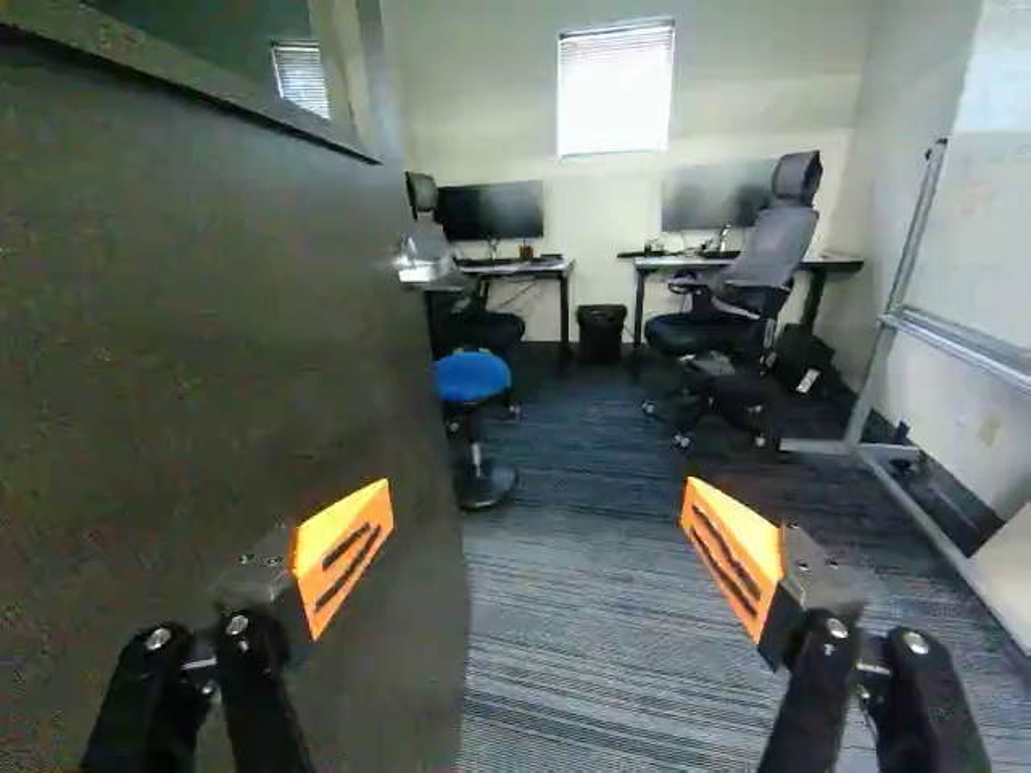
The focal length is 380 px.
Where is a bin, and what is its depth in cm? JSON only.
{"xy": [603, 321], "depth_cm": 282.8}
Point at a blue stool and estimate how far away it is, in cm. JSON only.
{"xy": [474, 379], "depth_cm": 135.4}
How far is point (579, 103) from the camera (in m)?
2.506
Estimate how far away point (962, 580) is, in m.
1.114
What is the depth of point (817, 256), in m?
2.350
